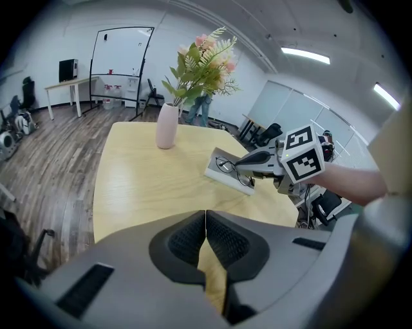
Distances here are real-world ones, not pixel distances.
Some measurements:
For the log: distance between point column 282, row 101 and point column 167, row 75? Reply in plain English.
Looks like 354.6 cm.
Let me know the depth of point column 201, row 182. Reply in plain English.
I'd say 25.1 cm.
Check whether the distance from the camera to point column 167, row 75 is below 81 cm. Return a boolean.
False
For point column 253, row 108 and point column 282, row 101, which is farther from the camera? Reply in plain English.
That's point column 253, row 108.
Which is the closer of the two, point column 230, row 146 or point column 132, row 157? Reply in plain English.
The closer one is point column 132, row 157.
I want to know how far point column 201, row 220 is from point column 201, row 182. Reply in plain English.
It's about 15.4 cm.
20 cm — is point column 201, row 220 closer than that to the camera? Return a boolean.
True
